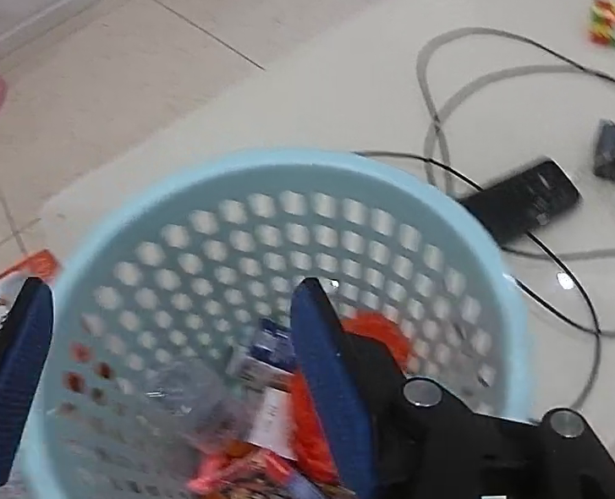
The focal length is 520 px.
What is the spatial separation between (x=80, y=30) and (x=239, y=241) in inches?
64.22

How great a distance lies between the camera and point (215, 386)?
372 millimetres

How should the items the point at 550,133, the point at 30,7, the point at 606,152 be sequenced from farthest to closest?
the point at 30,7, the point at 550,133, the point at 606,152

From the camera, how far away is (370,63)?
0.735 m

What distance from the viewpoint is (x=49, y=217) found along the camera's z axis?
0.632m

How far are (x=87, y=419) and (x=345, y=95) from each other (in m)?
0.560

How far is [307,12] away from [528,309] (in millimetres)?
1263

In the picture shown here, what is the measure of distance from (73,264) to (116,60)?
1395 millimetres

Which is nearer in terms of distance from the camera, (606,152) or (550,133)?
(606,152)

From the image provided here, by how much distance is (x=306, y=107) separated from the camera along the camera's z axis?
69.9 centimetres

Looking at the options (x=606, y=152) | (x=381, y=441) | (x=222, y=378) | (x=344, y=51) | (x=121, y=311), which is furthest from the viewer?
(x=344, y=51)

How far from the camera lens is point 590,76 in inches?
26.48

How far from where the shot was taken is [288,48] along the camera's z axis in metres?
1.394

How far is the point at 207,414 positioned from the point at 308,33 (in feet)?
4.244

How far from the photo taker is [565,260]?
534 millimetres

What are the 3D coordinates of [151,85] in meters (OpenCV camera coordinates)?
(-0.434, -0.463, 1.375)

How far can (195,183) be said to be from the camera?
312 millimetres

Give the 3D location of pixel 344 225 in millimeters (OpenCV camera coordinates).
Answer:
(24, -15, 340)

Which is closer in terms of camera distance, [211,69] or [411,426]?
[411,426]

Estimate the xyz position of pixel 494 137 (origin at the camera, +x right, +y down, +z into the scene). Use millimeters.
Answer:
(248, -133, 637)

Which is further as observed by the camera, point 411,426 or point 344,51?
point 344,51

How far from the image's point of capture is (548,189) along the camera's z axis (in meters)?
0.568
